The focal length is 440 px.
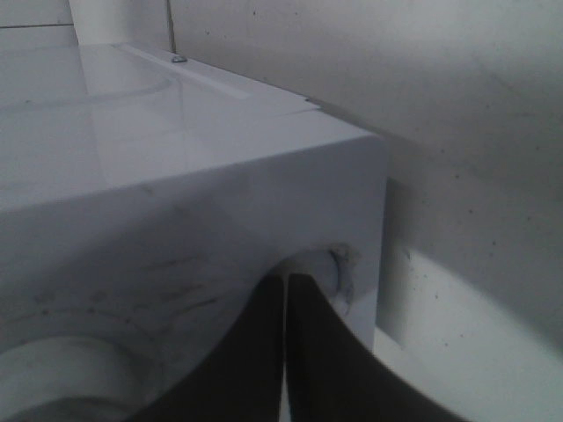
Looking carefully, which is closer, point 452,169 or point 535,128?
point 535,128

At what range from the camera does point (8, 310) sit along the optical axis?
0.269 ft

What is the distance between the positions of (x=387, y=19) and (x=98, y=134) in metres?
0.09

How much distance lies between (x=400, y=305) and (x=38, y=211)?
4.72 inches

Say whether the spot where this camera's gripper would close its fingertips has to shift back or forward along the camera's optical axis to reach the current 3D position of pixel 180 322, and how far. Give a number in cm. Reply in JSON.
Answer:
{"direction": "back", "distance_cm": 1.8}

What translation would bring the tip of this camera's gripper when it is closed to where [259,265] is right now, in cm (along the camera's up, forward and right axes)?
(1.4, -1.2, -0.5)

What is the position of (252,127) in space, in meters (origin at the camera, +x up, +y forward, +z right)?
(0.018, 0.121, -0.008)

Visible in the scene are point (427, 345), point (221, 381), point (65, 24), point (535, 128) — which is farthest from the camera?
point (65, 24)

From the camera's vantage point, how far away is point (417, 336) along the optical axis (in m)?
0.15

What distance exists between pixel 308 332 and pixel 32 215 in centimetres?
5.5

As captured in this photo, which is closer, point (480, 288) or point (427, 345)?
point (480, 288)

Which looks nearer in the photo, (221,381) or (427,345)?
(221,381)

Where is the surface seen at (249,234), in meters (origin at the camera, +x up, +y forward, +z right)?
(-0.010, 0.104, -0.008)

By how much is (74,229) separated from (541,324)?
4.27 inches

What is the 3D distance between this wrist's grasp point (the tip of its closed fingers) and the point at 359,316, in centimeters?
2.8

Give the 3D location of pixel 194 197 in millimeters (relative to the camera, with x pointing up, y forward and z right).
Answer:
(-1, 94, -18)

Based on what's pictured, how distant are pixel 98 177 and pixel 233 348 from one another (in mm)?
43

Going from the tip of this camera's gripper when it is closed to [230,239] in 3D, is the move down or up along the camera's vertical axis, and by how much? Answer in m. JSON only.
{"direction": "up", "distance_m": 0.021}

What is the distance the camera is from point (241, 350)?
80 millimetres

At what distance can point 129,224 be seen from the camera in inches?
3.47

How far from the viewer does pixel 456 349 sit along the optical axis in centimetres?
13.6

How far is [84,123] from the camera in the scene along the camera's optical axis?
0.409 ft

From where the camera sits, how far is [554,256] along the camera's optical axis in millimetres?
102

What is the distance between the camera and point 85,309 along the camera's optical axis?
0.09 m

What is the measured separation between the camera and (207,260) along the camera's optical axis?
100mm

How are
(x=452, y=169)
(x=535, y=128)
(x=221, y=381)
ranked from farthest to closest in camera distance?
1. (x=452, y=169)
2. (x=535, y=128)
3. (x=221, y=381)

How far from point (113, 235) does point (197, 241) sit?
0.02m
